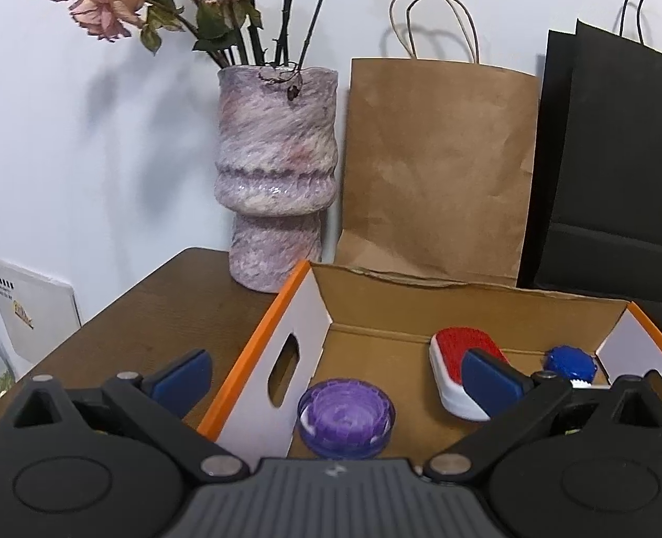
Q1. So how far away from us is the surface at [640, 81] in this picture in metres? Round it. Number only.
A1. 0.26

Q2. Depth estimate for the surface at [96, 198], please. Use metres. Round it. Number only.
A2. 0.59

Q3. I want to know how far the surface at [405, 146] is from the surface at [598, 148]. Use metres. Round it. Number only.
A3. 0.20

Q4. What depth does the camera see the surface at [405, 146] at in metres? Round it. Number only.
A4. 0.39

